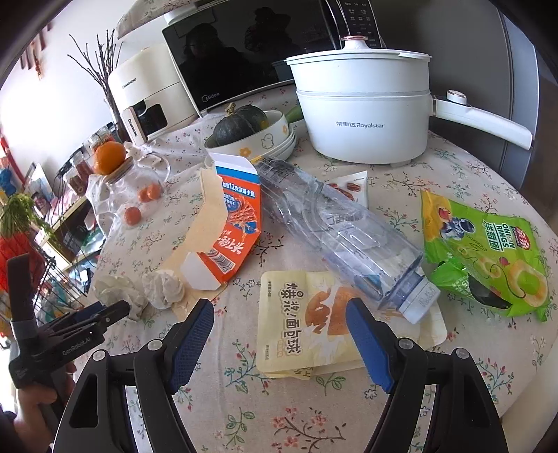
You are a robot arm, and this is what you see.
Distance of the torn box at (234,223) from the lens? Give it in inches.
9.9 inches
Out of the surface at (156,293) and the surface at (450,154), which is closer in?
the surface at (156,293)
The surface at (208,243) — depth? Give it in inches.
10.4 inches
